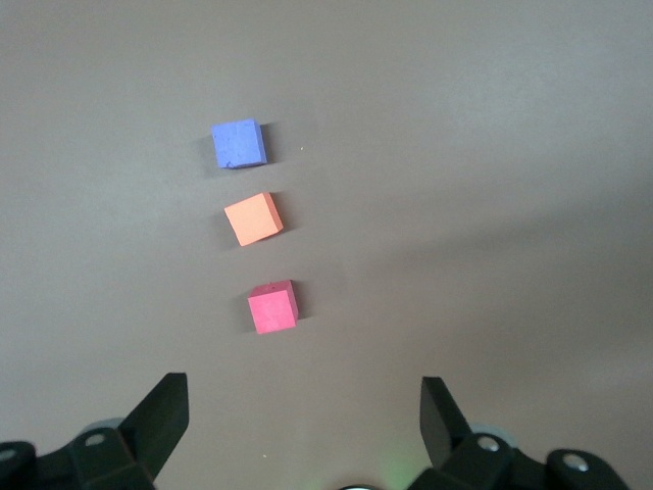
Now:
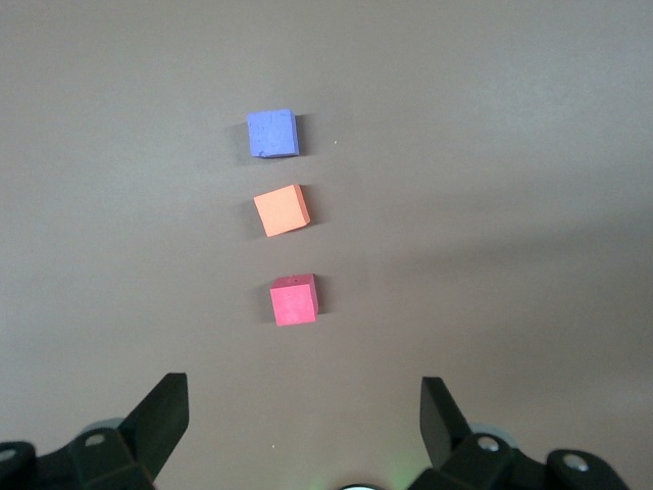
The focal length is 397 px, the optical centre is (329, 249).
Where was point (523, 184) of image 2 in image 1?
[487, 176]
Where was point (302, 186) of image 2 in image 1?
[272, 193]
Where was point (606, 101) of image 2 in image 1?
[558, 92]
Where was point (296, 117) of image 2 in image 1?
[261, 127]
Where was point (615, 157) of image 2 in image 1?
[571, 145]
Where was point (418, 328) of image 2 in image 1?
[398, 324]
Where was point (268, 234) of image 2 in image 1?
[242, 243]
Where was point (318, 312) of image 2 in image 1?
[298, 318]
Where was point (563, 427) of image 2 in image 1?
[546, 409]
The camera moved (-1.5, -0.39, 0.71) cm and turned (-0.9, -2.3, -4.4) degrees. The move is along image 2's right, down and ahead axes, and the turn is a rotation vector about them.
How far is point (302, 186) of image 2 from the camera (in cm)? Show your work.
Same point in image 1: (272, 193)
Lens distortion: small
Without the rotation = (272, 193) rotated by (0.9, 2.3, 4.4) degrees = (293, 183)
Parallax in x = 293 - 302 = -9 px, too small to triangulate
Depth by eye: about 61.2 cm
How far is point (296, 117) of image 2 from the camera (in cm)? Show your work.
Same point in image 1: (261, 127)
Lens distortion: small
Without the rotation = (261, 127) rotated by (0.9, 2.3, 4.4) degrees = (287, 117)
Parallax in x = 287 - 296 = -9 px, too small to triangulate
Depth by eye: about 59.3 cm
